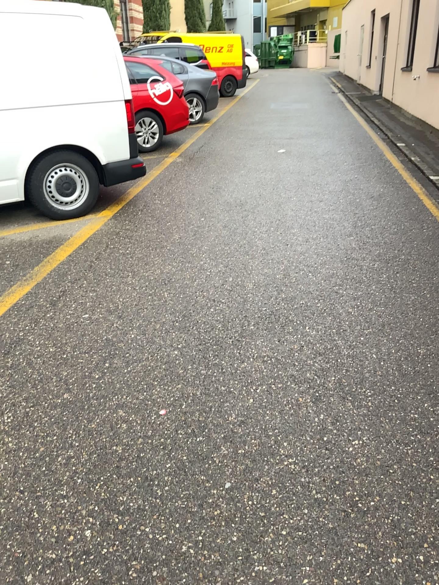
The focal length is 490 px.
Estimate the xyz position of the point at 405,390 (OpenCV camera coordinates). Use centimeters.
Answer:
(91, 51, 239)

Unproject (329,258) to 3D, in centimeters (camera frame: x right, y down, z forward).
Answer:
(90, -23, 394)

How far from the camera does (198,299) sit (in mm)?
3295

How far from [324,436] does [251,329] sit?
96cm

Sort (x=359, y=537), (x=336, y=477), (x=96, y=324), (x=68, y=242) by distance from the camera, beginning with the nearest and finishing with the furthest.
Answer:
(x=359, y=537) → (x=336, y=477) → (x=96, y=324) → (x=68, y=242)

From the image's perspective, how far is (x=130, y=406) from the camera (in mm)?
2301

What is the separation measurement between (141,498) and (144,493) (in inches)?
0.9

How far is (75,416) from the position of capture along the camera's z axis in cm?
224

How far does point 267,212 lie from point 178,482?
3.42 metres

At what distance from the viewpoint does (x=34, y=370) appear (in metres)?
2.56

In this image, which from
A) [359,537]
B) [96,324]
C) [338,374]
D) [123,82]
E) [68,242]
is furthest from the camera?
[123,82]

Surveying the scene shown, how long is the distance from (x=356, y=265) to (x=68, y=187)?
2777mm

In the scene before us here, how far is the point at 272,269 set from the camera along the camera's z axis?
3740 millimetres

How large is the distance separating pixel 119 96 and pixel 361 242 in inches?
106

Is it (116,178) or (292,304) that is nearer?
(292,304)

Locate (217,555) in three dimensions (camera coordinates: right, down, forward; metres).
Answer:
(0.00, 0.90, 1.62)

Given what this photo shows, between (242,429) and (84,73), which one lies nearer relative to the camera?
(242,429)

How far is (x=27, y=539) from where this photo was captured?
5.49ft

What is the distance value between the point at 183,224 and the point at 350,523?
11.0ft

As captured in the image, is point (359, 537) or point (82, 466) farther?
point (82, 466)

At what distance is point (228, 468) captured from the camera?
6.37ft

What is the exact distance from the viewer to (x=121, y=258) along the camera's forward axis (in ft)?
13.0

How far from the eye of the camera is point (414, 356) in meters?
2.66
